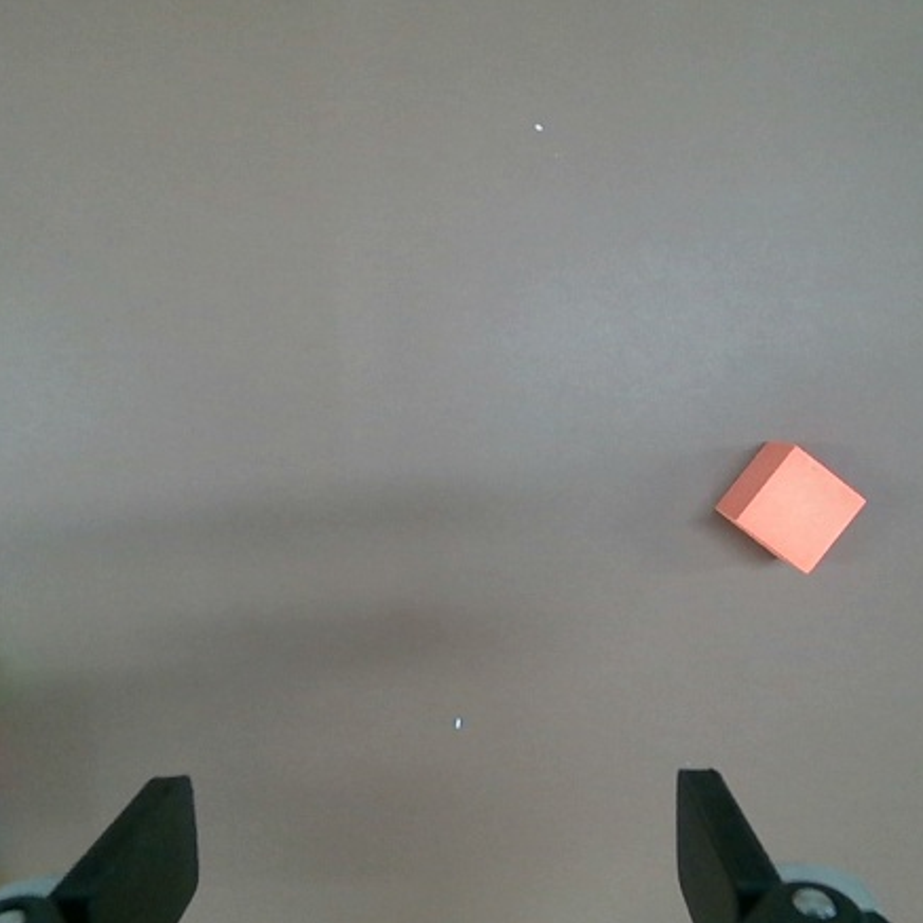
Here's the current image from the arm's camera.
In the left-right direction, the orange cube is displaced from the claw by 20.7 centimetres right.
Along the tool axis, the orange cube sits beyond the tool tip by 36.6 centimetres.
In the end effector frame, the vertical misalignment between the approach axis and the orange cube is 0.9 centimetres up.
